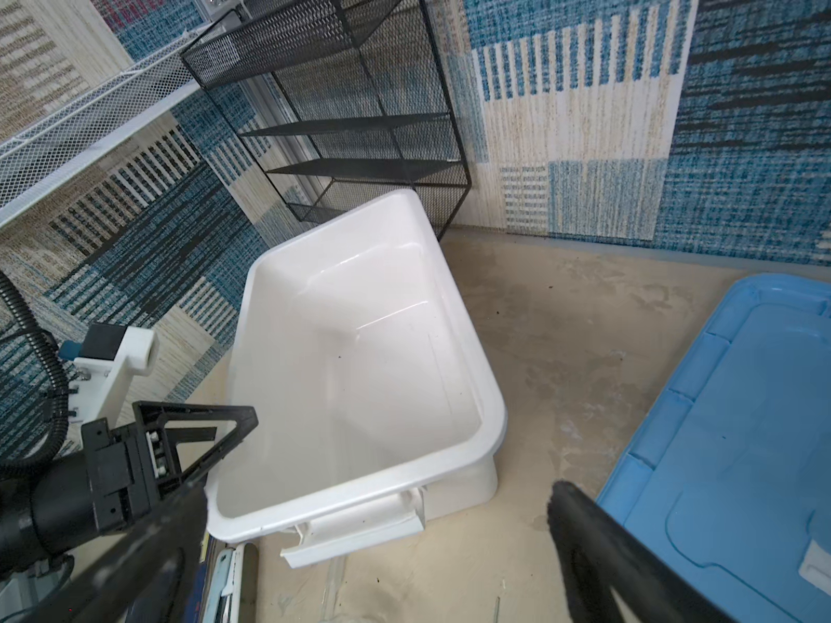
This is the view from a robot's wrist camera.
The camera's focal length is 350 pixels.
How far away is the blue lid at (749,431) from the hand's fingertips? I need it in cm. Just the number. -> 38.4
